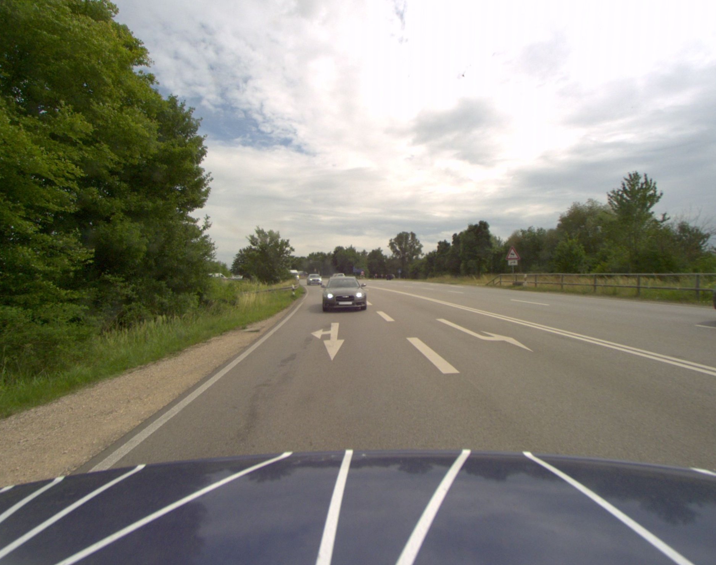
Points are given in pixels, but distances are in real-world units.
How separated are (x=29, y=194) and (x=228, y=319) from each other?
6.89 m

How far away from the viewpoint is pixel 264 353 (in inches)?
300

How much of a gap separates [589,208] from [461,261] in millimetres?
19637

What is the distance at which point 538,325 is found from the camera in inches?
407

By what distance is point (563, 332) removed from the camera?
9020 millimetres

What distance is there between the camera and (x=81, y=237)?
957 centimetres

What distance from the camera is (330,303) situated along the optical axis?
1415 cm

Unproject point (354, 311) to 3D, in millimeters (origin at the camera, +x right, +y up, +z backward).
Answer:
(-170, -1280, -15497)

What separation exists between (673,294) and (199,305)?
2002 cm

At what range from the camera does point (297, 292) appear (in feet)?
85.6

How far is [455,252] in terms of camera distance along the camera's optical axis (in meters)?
57.9

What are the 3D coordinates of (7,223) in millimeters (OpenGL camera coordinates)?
(-6660, 1115, -6397)

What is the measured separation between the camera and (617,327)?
31.3ft

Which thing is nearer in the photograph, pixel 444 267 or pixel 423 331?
pixel 423 331

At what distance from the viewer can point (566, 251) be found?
3915cm

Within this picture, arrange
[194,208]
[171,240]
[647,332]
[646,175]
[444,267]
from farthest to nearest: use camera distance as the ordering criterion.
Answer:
[444,267] → [646,175] → [194,208] → [171,240] → [647,332]

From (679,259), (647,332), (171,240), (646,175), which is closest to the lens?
(647,332)

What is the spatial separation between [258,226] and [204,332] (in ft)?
112

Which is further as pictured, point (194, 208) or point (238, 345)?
point (194, 208)

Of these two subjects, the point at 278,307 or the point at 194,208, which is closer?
the point at 194,208

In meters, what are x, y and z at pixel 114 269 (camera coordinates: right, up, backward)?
(-7.61, 0.43, -10.60)

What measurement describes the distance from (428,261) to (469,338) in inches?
2876

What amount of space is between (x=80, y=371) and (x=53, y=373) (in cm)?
101
